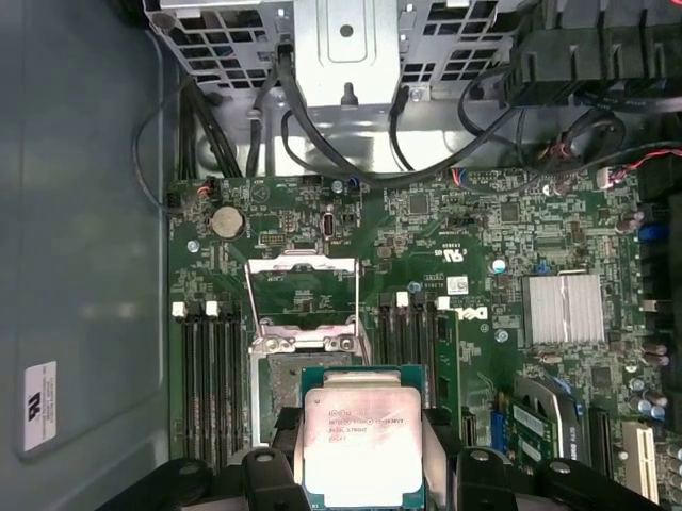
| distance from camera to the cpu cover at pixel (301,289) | 27.0 cm. |
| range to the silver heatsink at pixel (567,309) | 25.6 cm. |
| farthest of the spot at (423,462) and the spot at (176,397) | The spot at (176,397). |
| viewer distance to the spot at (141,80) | 24.7 cm. |
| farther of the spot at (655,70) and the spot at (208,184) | The spot at (208,184). |
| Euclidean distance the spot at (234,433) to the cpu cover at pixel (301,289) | 9.9 cm. |
